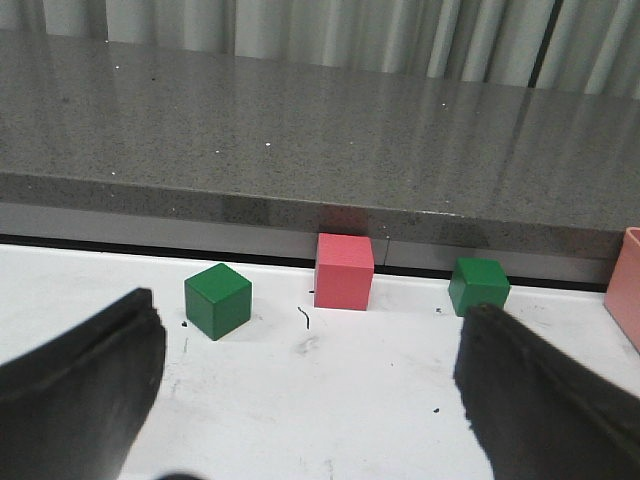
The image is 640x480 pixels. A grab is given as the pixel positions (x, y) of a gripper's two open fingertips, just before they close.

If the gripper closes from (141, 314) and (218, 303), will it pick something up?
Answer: No

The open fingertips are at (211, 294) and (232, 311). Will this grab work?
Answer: No

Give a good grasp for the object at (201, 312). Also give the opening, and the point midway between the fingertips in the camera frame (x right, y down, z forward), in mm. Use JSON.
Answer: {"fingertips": [[182, 315], [256, 303]], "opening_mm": 74, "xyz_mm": [-101, 92, 496]}

